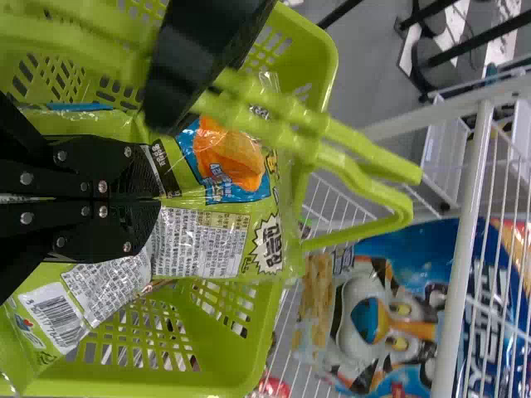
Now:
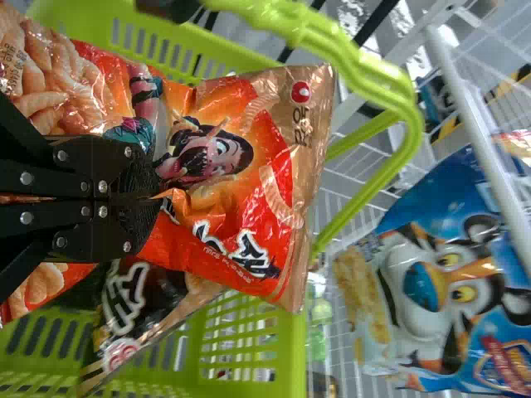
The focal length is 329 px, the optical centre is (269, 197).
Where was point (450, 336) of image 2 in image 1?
[370, 368]
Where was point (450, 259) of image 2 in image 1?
[401, 309]
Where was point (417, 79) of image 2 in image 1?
[489, 65]
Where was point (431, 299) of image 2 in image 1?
[369, 333]
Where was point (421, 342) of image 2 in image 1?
[345, 361]
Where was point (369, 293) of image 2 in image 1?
[323, 301]
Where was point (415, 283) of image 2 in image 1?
[364, 313]
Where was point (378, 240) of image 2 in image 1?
[352, 260]
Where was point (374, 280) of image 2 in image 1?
[332, 293]
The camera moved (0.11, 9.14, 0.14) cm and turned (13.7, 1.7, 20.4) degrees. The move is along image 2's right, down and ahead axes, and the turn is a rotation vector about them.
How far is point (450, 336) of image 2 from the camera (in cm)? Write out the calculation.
In image 1: (370, 368)
Lens distortion: small
Corrected for the turn = (370, 368) rotated by (-13.7, -1.7, -20.4) degrees = (450, 424)
Shift in y = 424 − 336 = 88 px
Pixels from centre = 424 − 197 = 227 px
Depth = (focal length × move down − pixels from centre × move ahead) ÷ shift = (329 × 9.14 − 227 × 0.14) ÷ 88 = (3007.06 − 31.78) ÷ 88 = 2975.28 ÷ 88 = 33.8 cm
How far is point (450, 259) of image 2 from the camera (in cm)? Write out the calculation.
In image 1: (401, 309)
Lens distortion: small
Corrected for the turn = (401, 309) rotated by (-13.7, -1.7, -20.4) degrees = (450, 343)
Shift in y = 343 − 259 = 84 px
Pixels from centre = 343 − 197 = 146 px
Depth = (focal length × move down − pixels from centre × move ahead) ÷ shift = (329 × 9.14 − 146 × 0.14) ÷ 84 = (3007.06 − 20.44) ÷ 84 = 2986.62 ÷ 84 = 35.6 cm
